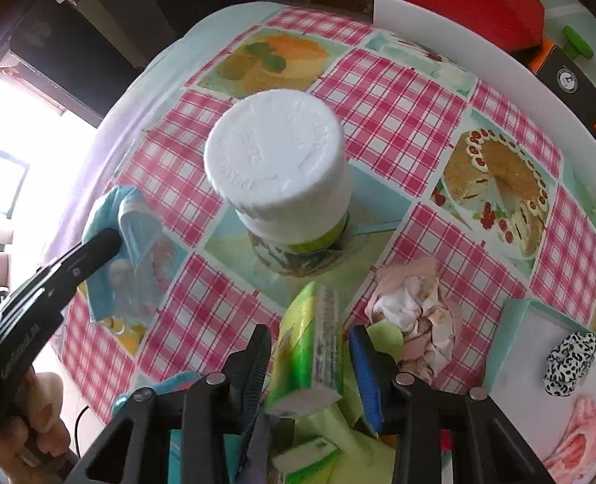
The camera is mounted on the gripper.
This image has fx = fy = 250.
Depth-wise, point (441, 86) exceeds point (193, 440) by 102mm.
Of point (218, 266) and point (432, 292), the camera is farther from point (218, 266).
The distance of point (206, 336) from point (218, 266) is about 45mm.
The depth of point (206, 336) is 143mm.
